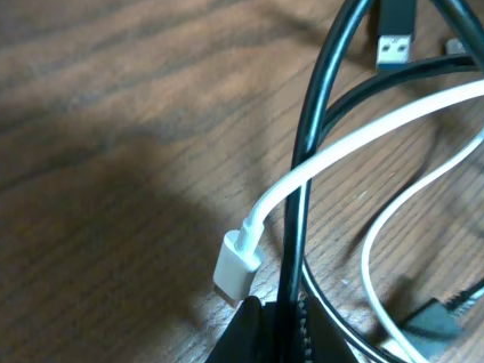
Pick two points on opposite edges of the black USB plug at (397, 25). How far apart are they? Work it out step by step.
Real span ~ 1.4 cm
Edges: (378, 24), (414, 26)
Apparent span = sqrt((414 - 378)**2 + (26 - 24)**2) = 36 px
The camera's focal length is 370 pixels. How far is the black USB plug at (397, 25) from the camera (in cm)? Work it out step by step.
Distance from the camera = focal length * real span / apparent span = 370 * 1.4 / 36 = 14.4 cm
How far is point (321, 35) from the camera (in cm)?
14.3
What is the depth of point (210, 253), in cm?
11.9
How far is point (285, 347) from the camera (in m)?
0.085
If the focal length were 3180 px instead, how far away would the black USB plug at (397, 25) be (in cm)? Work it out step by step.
Distance from the camera = focal length * real span / apparent span = 3180 * 1.4 / 36 = 123.7 cm
